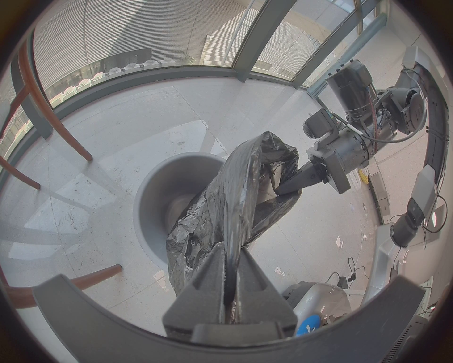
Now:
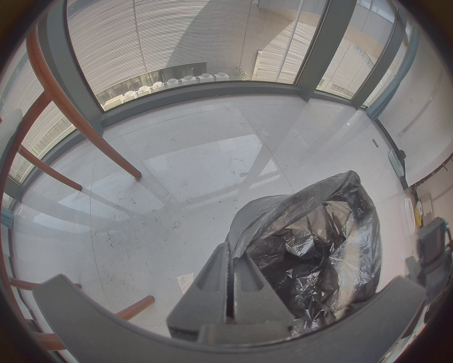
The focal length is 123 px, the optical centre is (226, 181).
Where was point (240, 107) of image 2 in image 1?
[178, 90]
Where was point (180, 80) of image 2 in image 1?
[122, 69]
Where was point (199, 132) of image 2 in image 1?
[141, 114]
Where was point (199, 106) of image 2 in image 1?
[140, 92]
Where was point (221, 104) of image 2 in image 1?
[161, 88]
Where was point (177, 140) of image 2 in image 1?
[122, 124]
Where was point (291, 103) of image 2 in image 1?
[227, 84]
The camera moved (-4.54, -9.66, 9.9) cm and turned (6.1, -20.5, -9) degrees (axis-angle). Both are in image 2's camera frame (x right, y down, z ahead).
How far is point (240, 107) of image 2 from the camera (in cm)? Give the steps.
Match in image 1: (178, 90)
Lens distortion: too large to triangulate
Estimated depth ≈ 67.3 cm
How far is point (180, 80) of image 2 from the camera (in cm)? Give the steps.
Match in image 1: (122, 69)
Lens distortion: too large to triangulate
Estimated depth ≈ 54.7 cm
